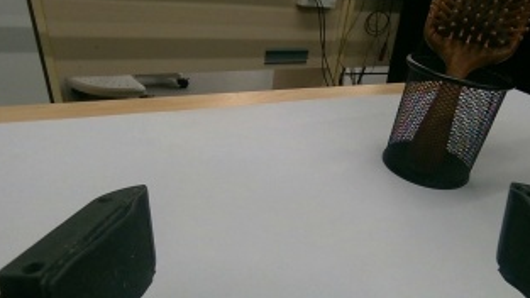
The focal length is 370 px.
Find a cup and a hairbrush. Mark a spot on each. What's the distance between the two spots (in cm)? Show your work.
Cup: at (449, 105), depth ≈ 29.3 cm
Hairbrush: at (485, 2), depth ≈ 31.2 cm
Gap across the image ≈ 10.0 cm
Depth gap = 31.2 − 29.3 = 1.9 cm
Total distance = √(gap across the image² + depth gap²) = √(10.0² + 1.9²) = 10.2 cm
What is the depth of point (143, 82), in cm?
199.5
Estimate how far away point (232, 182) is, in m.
0.30
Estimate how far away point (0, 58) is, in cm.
109.3
